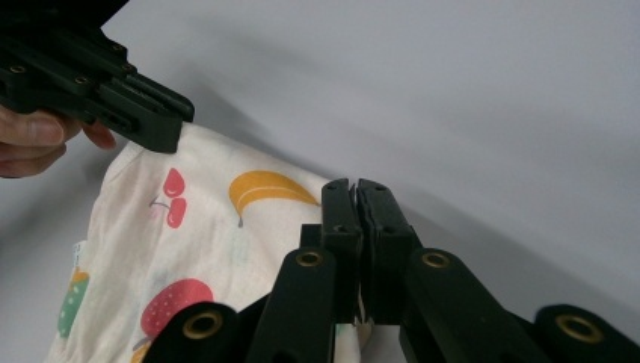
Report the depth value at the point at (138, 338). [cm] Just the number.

11

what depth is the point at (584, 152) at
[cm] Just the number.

13

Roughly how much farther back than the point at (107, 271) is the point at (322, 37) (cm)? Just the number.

10

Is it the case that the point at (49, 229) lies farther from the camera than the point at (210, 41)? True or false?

False

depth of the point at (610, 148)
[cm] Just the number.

12

